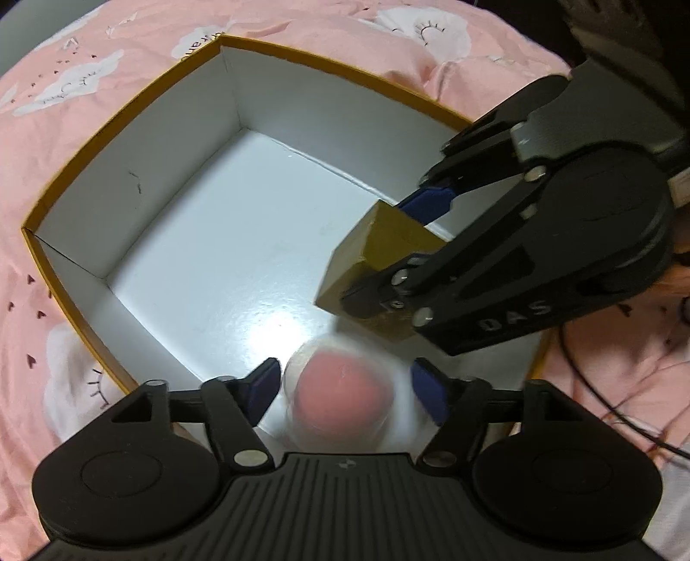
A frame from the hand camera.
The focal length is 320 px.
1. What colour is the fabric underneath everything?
Mostly pink
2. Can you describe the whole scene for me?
A white open box with a gold-coloured rim sits on pink fabric printed with white clouds and small hearts. A second black gripper reaches in from the right, holding a small gold block over the box. Inside the box is a rounded pink and white object, and the camera's own black gripper is at the bottom of the view.
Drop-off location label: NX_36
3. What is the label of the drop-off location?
NX_36
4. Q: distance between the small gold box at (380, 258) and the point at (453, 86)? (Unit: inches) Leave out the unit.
9.6
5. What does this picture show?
A black gripper holds a small gold block over an open white box, with another black gripper in the foreground.
